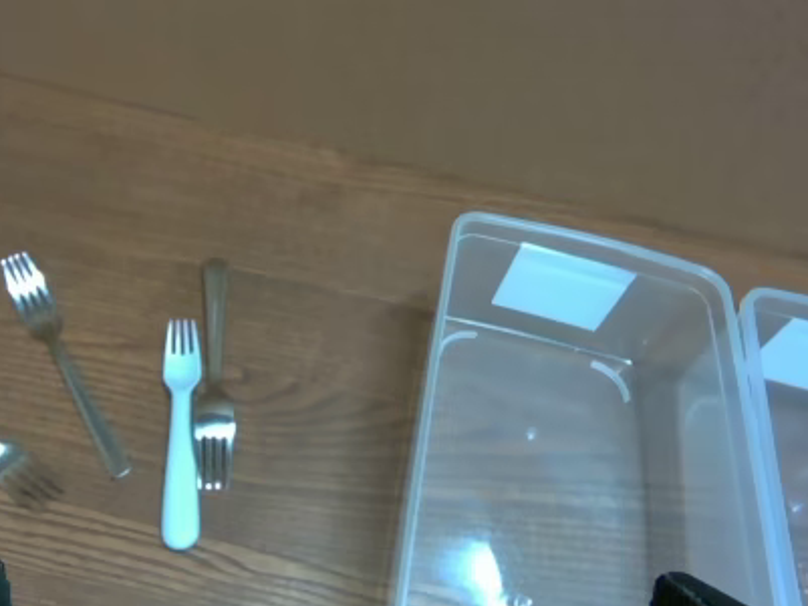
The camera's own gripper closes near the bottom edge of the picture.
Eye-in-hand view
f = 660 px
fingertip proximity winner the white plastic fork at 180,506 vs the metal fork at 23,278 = The white plastic fork.
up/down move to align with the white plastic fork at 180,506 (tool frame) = Down by 17.7 cm.
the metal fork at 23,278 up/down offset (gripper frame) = Down by 7.6 cm.
